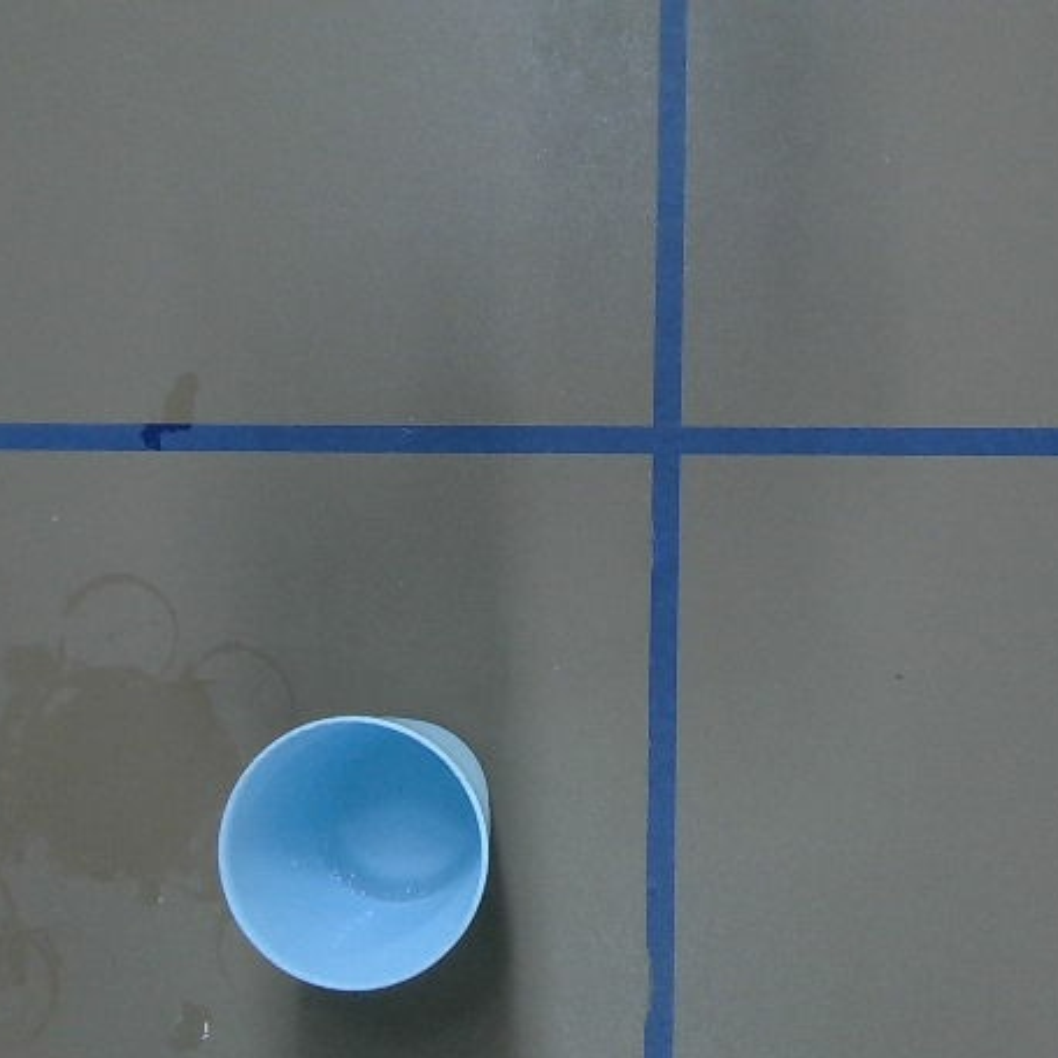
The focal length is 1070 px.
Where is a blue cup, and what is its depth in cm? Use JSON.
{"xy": [354, 826], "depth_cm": 38.2}
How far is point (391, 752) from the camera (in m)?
0.382
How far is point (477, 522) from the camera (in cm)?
38.9
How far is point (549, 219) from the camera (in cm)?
39.2
